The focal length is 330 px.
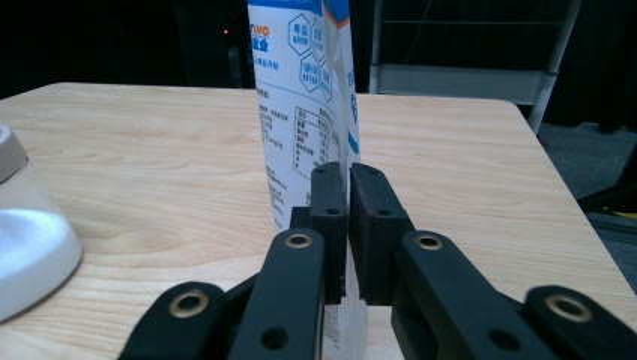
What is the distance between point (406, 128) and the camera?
1.223ft

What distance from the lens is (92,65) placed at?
47.48 inches

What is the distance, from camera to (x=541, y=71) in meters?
1.36

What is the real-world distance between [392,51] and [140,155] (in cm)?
149.1

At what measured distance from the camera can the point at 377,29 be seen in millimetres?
1481

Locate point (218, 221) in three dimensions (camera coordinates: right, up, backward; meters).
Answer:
(-0.076, -0.032, -0.251)

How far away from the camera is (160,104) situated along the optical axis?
19.22 inches

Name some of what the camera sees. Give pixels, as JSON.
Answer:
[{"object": "pouch", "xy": [301, 113]}]

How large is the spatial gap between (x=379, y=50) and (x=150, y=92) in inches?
48.45

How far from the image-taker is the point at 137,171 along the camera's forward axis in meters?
0.32

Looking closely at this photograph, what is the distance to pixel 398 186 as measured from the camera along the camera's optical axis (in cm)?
27.6

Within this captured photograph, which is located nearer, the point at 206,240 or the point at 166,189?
the point at 206,240

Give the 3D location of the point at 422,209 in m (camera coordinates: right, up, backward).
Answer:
(0.081, -0.023, -0.250)

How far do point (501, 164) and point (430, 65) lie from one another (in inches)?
54.52

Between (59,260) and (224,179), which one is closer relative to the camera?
(59,260)

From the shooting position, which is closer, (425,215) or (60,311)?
(60,311)

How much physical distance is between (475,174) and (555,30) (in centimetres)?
147.1

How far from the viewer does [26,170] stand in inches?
7.28
